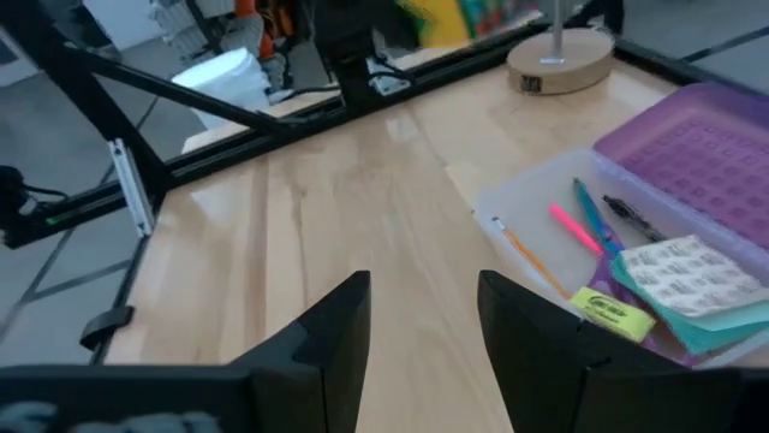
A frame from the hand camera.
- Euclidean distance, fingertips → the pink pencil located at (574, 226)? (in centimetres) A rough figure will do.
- 29 cm
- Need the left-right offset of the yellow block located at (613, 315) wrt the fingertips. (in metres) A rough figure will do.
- right: 0.14 m
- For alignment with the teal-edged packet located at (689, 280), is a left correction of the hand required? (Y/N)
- N
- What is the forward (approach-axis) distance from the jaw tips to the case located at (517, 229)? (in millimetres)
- 252 mm
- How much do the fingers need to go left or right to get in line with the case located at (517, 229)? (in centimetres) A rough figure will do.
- right: 12 cm
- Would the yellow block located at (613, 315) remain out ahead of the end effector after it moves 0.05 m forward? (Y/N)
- Y
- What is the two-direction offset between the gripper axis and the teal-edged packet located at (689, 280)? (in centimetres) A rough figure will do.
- right: 20 cm / down: 8 cm
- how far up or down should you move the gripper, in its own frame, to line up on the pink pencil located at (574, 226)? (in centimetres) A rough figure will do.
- down: 7 cm
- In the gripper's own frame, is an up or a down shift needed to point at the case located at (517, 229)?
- down
